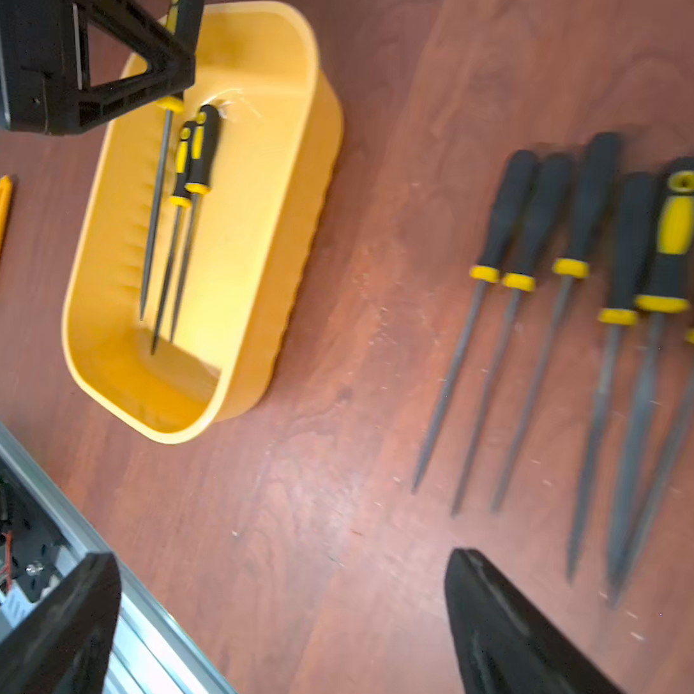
Tell me how far the end effector's fingertips are from the shallow yellow plastic storage box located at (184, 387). approx 0.242 m
